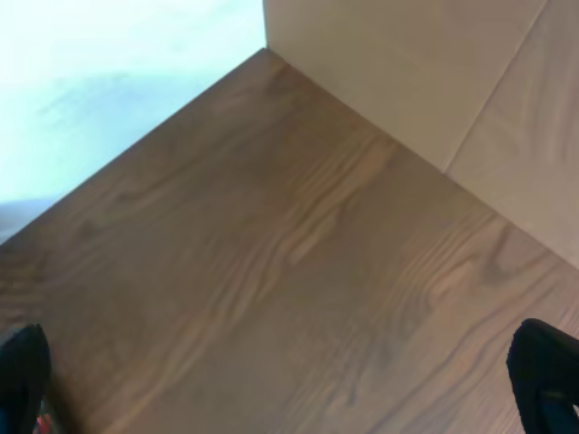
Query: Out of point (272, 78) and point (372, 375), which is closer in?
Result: point (372, 375)
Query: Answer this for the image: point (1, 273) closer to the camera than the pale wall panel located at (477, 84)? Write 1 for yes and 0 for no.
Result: 0
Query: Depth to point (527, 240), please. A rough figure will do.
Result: about 57 centimeters
